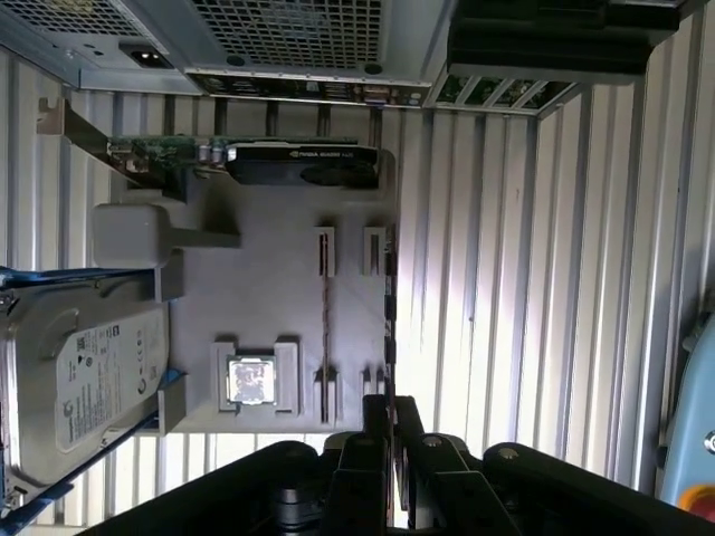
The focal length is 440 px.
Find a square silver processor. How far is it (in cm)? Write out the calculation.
Pixel: (251, 374)
Endpoints: (227, 380), (275, 380)
Span in the image = 275 - 227 = 48 px
Actual span ≈ 3.6 cm
Depth = focal length · actual span / span in the image = 440 · 3.6 / 48 = 33.0 cm
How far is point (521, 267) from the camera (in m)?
0.339
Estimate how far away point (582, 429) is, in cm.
34.8
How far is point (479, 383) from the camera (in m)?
0.345
